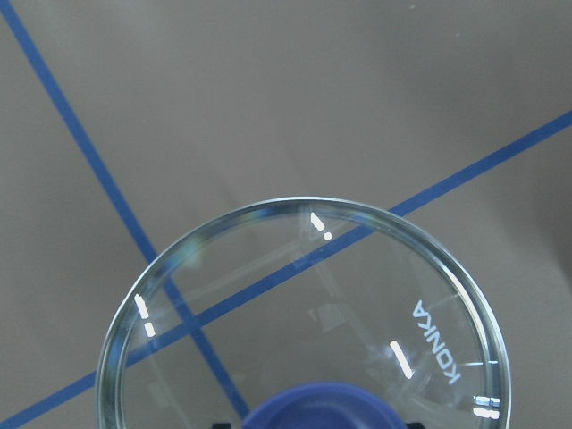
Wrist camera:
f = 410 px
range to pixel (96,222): 318 millimetres
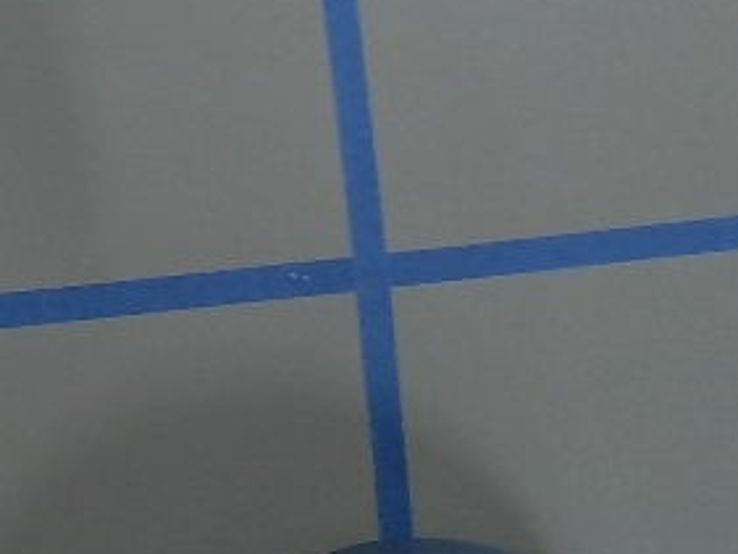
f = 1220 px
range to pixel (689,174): 365 millimetres
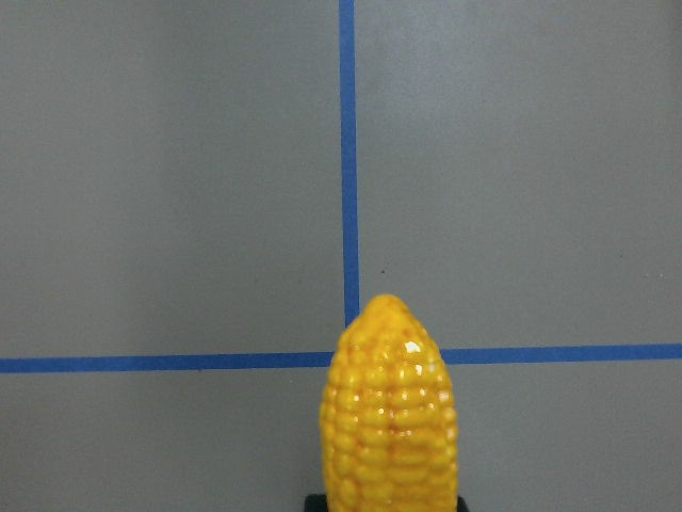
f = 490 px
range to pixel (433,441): 126 millimetres
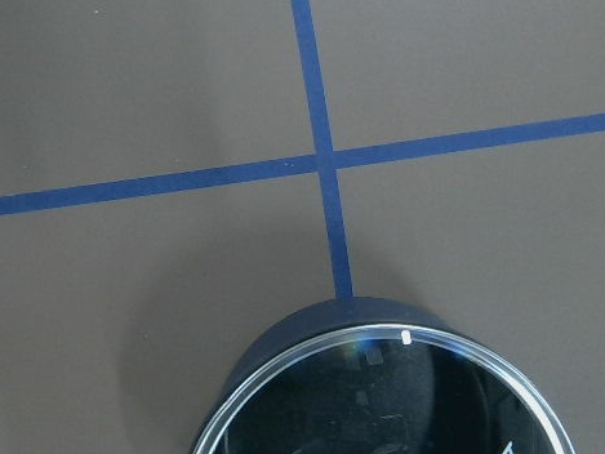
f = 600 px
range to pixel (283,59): 331 millimetres
